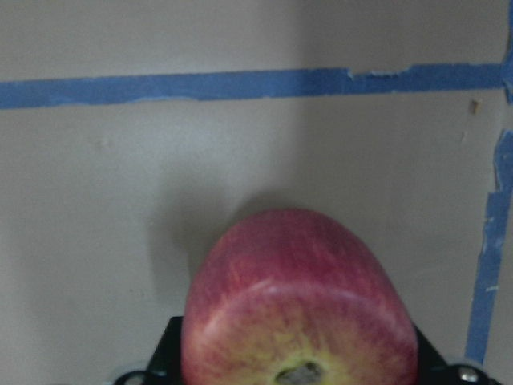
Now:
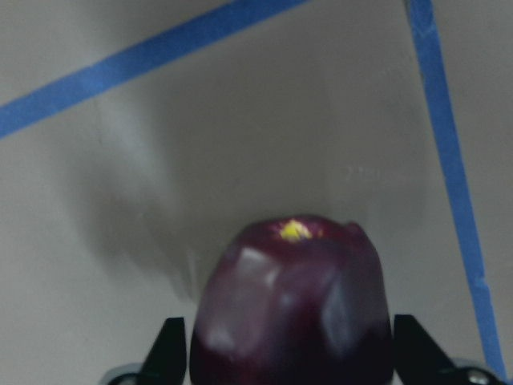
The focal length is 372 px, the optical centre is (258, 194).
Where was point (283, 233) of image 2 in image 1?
out of view
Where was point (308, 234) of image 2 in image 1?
out of view
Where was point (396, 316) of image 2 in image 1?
on the gripper
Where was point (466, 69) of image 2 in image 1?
out of view
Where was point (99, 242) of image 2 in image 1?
out of view
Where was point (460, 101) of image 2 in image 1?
out of view
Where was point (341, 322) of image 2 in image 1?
out of view
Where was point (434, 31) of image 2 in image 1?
out of view
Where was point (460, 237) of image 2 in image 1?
out of view
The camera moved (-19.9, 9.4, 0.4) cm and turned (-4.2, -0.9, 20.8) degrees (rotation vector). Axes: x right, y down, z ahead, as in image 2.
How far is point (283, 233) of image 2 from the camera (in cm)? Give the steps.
In image 1: out of view, so can't triangulate
Estimated depth ≈ 15.3 cm
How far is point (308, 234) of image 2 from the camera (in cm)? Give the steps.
In image 1: out of view, so can't triangulate
Estimated depth ≈ 15.2 cm
